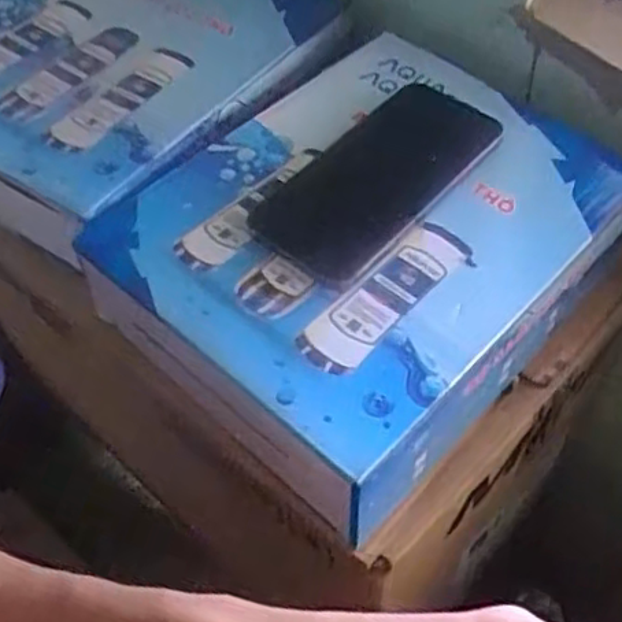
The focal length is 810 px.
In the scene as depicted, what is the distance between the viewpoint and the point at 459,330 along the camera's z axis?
41.1 cm

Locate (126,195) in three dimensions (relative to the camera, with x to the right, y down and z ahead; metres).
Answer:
(-0.108, -0.069, 0.492)

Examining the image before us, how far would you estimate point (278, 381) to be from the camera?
408 mm

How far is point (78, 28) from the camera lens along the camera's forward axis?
596 millimetres

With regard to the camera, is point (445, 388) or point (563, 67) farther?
point (563, 67)

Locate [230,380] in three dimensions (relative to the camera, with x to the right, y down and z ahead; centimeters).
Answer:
(-3.9, 3.3, 41.5)

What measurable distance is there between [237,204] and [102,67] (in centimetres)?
17.2

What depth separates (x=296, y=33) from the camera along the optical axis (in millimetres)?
572

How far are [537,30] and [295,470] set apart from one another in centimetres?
32.4

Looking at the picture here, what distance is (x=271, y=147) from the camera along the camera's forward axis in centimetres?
50.5

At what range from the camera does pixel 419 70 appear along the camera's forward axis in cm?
53.9

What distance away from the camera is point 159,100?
53.9 cm

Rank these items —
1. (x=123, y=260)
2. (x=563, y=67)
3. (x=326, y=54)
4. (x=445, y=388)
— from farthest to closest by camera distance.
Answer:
1. (x=326, y=54)
2. (x=563, y=67)
3. (x=123, y=260)
4. (x=445, y=388)

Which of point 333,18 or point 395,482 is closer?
point 395,482

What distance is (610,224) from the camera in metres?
0.468

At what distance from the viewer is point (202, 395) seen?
46.8 cm

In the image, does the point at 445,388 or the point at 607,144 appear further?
the point at 607,144

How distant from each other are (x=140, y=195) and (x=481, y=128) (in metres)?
0.210

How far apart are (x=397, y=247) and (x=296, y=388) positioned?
0.340 ft

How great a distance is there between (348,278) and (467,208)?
8.7cm

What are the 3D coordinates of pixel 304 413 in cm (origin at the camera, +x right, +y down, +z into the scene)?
(-0.2, 4.8, 39.4)

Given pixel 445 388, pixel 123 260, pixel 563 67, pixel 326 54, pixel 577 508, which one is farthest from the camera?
pixel 577 508

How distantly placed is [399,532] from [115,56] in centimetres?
37.0
